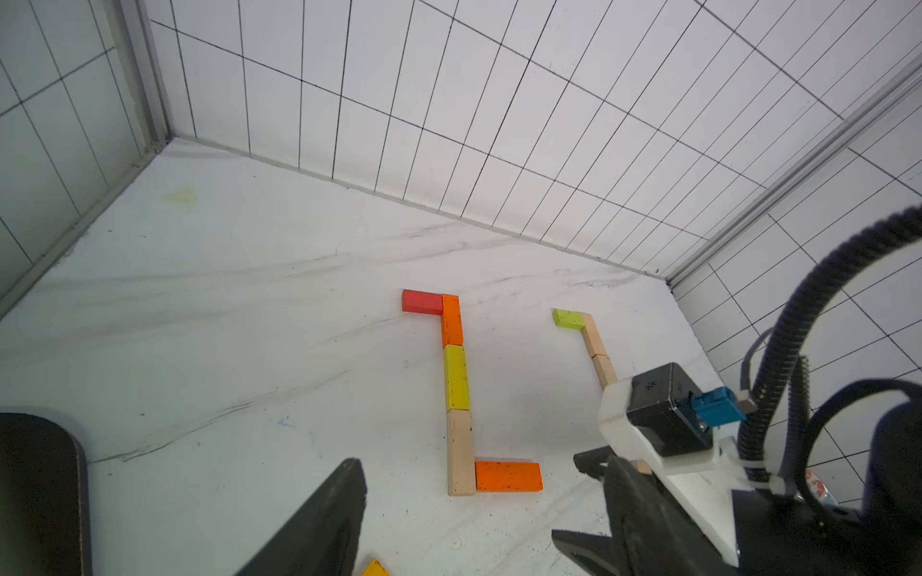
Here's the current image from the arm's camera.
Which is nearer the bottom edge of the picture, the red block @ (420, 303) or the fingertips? the fingertips
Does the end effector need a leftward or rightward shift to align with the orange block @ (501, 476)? right
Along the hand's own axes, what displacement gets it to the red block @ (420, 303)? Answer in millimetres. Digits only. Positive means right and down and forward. -83, 148, 361
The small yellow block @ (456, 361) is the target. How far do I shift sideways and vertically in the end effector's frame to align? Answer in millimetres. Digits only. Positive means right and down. -28, 199
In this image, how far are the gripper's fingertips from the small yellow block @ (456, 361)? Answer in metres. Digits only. 0.360
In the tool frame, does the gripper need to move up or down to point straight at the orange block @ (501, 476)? down
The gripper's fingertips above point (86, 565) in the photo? yes
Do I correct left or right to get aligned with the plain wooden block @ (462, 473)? left
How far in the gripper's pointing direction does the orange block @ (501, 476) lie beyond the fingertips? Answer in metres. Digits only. 0.189
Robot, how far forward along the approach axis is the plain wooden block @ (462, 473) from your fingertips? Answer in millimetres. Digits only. 180
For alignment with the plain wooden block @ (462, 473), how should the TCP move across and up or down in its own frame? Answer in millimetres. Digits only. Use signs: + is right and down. -17, 255
